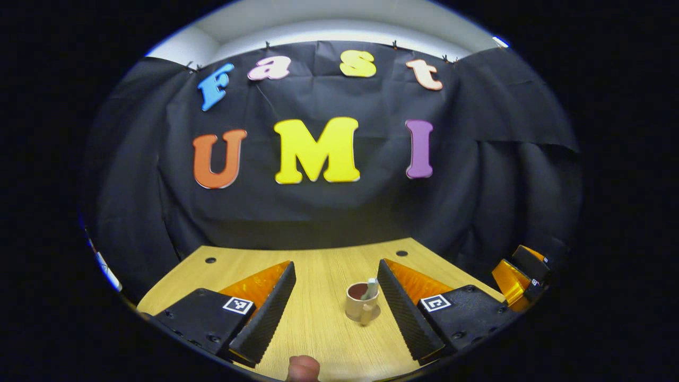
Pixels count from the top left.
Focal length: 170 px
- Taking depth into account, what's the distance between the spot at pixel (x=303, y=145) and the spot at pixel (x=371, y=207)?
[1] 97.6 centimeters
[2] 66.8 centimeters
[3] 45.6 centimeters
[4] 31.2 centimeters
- 4
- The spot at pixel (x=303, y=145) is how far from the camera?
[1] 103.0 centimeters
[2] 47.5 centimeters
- 2
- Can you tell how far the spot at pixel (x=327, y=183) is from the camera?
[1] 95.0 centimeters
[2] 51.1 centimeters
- 2
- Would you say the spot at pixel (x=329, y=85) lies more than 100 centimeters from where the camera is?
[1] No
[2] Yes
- 1
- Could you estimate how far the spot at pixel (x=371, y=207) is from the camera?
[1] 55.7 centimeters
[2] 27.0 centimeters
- 1
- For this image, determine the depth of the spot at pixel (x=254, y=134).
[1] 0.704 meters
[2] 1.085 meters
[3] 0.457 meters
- 3
